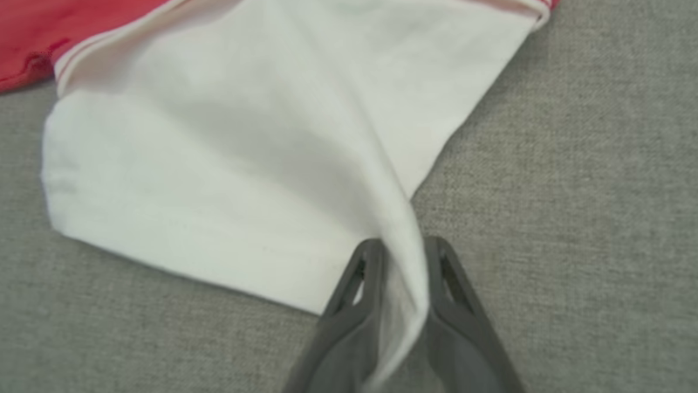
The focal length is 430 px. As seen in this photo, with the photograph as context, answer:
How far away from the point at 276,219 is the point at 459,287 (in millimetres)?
54

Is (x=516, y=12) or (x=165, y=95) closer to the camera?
(x=516, y=12)

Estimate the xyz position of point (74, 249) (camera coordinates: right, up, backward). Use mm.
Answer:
(-81, -16, -133)

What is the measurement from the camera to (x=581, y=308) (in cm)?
9.0

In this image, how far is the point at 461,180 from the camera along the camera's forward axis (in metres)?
0.108

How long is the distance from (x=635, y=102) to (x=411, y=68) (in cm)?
5.9

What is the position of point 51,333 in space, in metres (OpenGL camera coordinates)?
(-0.085, -0.039, -0.126)

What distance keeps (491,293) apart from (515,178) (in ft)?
0.097

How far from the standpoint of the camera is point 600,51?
0.114 metres

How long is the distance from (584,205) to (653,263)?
0.019 metres

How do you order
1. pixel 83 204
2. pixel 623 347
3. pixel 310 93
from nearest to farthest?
pixel 623 347 → pixel 310 93 → pixel 83 204

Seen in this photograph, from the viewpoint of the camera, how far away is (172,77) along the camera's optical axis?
0.423 feet

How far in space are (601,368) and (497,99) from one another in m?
0.071

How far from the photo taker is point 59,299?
12.9 cm

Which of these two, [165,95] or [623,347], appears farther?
[165,95]

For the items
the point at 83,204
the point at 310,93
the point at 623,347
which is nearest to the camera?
the point at 623,347

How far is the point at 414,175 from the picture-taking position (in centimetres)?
11.0

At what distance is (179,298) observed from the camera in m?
0.118

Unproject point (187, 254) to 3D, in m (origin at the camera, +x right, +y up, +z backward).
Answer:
(-0.044, -0.016, -0.120)

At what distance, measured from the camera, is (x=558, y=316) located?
0.297 feet

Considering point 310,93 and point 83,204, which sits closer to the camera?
point 310,93

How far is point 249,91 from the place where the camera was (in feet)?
0.377

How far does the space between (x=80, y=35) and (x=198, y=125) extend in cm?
6.9
